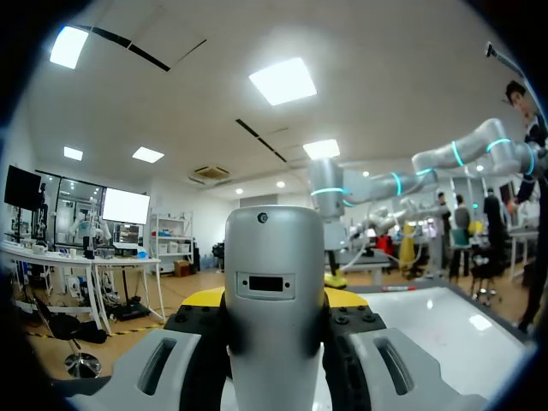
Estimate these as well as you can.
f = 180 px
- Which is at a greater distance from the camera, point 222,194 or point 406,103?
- Point 222,194
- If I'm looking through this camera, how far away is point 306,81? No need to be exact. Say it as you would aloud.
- One hundred fifty-eight centimetres
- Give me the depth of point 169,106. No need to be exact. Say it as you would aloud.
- One hundred eighty-one centimetres
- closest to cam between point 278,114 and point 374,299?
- Point 374,299
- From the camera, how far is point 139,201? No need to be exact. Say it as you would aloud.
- One hundred sixty-nine centimetres
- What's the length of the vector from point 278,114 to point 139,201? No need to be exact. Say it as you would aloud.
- Two hundred sixteen centimetres
